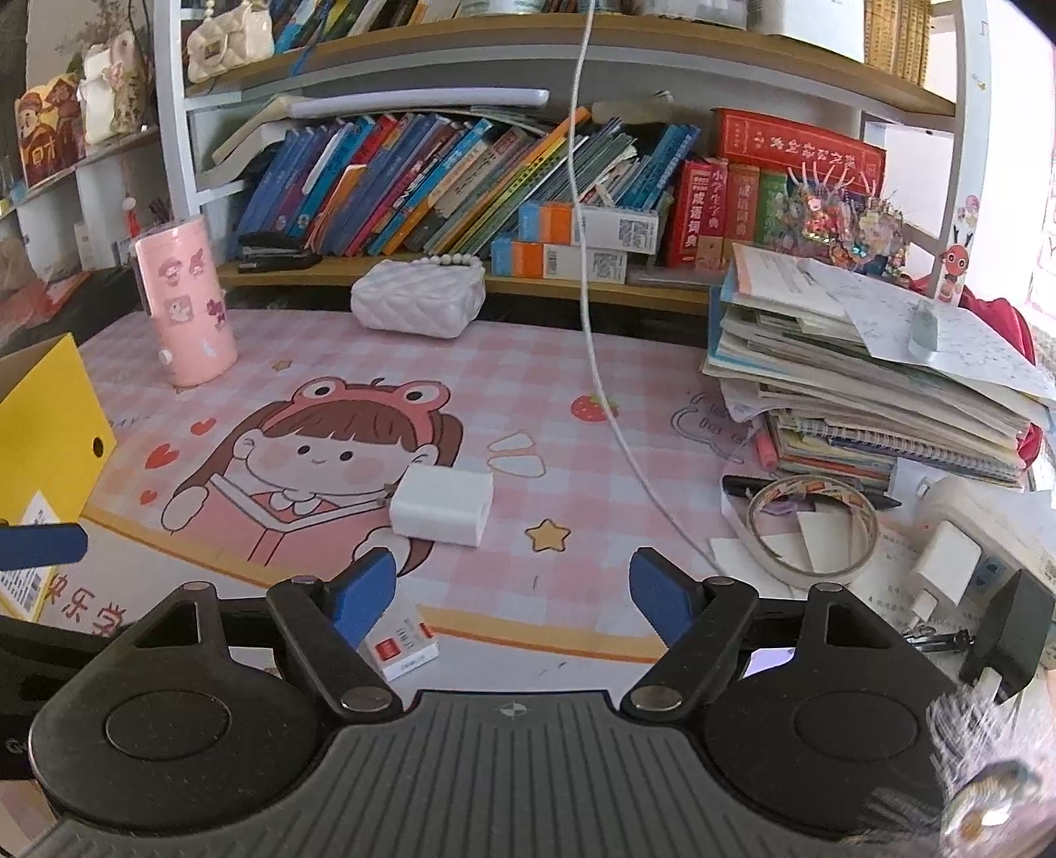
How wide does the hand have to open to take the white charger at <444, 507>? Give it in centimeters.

5.5

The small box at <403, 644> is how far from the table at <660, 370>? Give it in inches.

12.9

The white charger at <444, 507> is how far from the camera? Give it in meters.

0.261

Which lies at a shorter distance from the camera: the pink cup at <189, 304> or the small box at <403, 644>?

small box

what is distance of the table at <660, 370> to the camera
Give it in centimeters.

43.0

